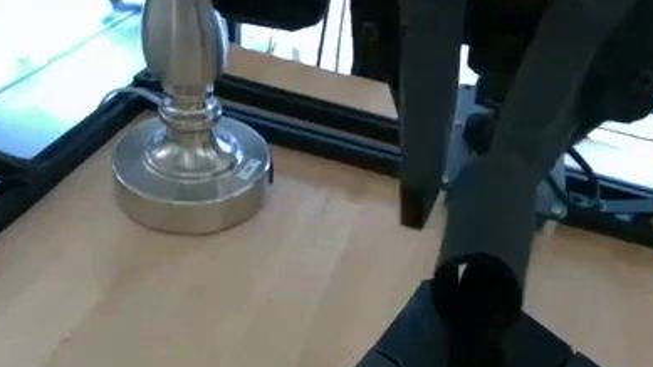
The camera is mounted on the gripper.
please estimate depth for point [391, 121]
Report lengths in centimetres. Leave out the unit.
57.2
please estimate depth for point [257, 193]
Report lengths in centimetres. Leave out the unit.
46.6
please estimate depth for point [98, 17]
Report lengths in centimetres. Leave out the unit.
267.8
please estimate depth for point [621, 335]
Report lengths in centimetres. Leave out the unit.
39.9
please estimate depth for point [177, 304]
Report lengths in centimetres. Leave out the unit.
38.9
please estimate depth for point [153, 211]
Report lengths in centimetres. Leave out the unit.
43.5
